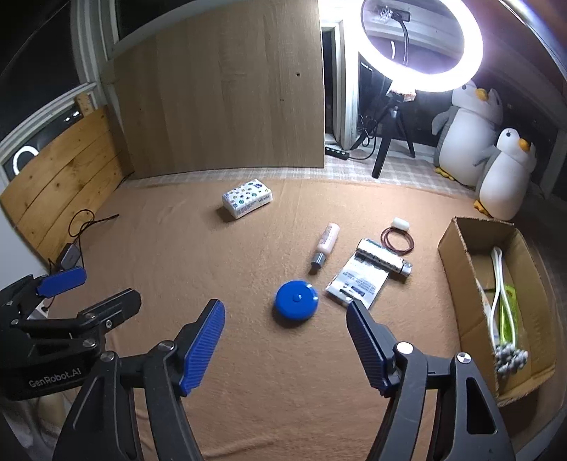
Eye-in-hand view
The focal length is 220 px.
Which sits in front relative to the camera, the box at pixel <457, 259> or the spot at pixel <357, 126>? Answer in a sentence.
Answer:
Between the box at pixel <457, 259> and the spot at pixel <357, 126>, the one that comes first in depth is the box at pixel <457, 259>.
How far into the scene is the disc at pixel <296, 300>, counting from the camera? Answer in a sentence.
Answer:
The depth at the disc at pixel <296, 300> is 246mm.
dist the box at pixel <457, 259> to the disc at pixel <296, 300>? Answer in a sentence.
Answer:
The disc at pixel <296, 300> lies at a distance from the box at pixel <457, 259> of about 222mm.
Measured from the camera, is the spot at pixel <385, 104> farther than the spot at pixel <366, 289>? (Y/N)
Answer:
Y
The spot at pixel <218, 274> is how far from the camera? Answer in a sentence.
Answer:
The image puts the spot at pixel <218, 274> at a depth of 296mm.
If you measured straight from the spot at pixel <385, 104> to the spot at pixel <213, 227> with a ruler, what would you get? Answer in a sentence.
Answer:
The spot at pixel <385, 104> and the spot at pixel <213, 227> are 441mm apart.
